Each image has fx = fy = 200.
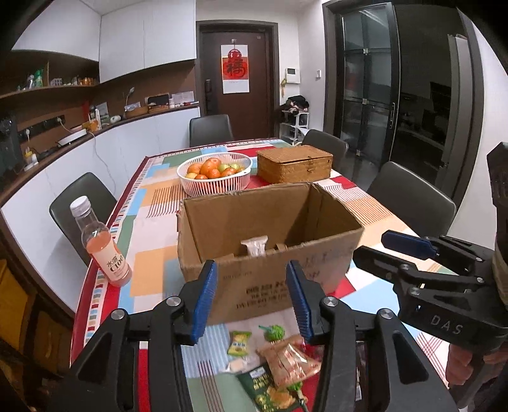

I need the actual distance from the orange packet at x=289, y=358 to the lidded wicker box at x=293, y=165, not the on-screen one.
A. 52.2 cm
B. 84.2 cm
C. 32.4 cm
A
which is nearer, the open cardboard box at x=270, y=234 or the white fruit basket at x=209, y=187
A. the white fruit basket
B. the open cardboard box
B
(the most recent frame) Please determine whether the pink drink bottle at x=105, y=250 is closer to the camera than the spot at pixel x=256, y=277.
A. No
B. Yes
A
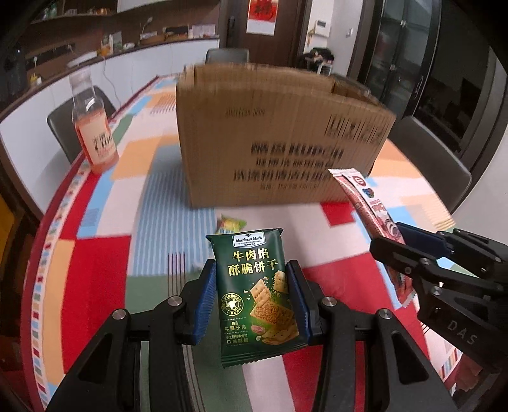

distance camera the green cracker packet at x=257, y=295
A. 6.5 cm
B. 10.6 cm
B
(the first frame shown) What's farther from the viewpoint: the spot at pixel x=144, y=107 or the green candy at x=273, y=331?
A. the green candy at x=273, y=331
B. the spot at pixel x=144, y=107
B
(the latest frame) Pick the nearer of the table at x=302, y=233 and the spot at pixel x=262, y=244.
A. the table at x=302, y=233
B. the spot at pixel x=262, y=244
B
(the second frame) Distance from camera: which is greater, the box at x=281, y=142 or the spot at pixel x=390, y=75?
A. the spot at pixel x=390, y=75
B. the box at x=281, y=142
A
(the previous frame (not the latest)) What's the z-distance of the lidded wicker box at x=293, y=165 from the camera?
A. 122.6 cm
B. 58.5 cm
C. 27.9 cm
B
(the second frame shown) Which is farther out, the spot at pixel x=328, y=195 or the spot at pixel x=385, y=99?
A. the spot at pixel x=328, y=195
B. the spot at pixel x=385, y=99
B
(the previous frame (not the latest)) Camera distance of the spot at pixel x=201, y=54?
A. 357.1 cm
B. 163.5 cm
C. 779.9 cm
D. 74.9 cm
B
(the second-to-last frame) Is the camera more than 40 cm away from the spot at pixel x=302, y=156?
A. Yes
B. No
A
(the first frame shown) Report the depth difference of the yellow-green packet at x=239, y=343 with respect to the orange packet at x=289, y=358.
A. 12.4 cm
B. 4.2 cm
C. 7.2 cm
B
